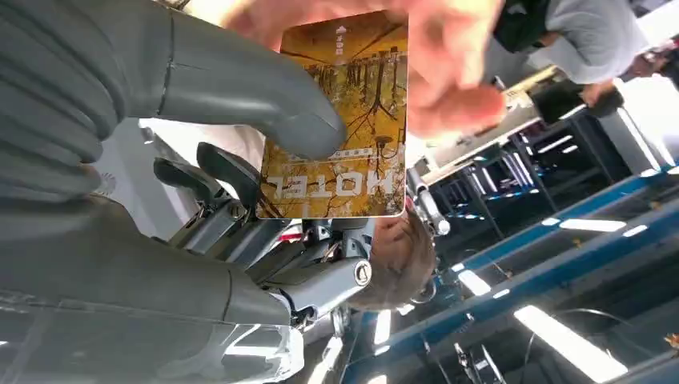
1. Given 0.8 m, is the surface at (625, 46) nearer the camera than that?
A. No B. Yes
A
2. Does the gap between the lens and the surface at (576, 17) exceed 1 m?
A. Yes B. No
A
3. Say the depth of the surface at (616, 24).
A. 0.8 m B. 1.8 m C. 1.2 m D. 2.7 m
B
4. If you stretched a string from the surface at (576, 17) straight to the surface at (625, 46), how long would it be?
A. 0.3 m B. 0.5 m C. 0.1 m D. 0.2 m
A
